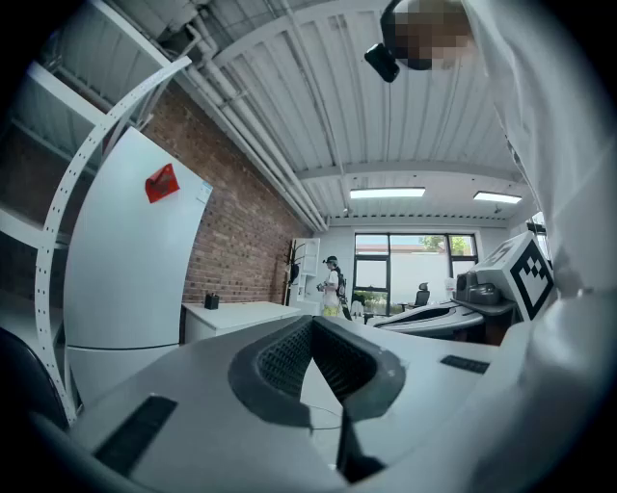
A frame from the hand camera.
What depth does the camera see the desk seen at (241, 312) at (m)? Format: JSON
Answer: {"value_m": 1.20}
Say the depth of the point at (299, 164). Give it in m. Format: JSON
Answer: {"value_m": 2.23}
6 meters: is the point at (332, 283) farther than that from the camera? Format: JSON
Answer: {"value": false}
